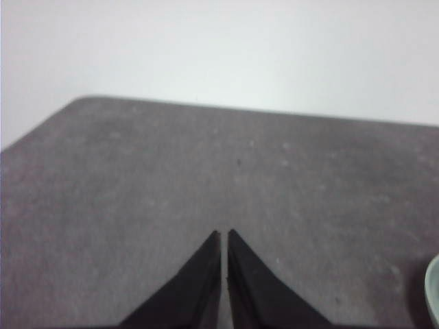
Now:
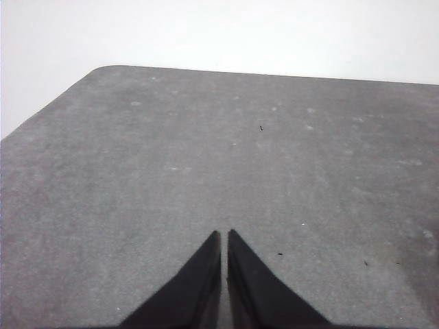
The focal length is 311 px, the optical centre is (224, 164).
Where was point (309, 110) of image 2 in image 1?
[284, 145]
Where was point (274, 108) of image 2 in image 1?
[252, 143]
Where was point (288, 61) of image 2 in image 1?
[265, 97]
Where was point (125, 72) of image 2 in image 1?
[106, 103]
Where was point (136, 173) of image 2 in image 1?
[112, 207]
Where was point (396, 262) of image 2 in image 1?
[366, 299]
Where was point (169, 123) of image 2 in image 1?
[148, 155]
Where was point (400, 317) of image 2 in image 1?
out of view
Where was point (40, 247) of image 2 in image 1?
[10, 287]
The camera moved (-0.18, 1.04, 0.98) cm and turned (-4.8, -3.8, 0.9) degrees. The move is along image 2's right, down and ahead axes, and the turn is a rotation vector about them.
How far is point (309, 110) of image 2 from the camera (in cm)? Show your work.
Match in image 1: (284, 145)
Lens distortion: small
Without the rotation = (284, 145) rotated by (4.8, 3.8, -0.9) degrees = (306, 117)
Parallax in y = 117 - 110 = 7 px, too small to triangulate
Estimated depth ~ 54.0 cm
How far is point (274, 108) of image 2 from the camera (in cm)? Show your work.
Match in image 1: (252, 143)
Lens distortion: small
Without the rotation = (252, 143) rotated by (4.8, 3.8, -0.9) degrees = (273, 116)
Parallax in y = 116 - 108 = 8 px, too small to triangulate
Estimated depth ~ 53.8 cm
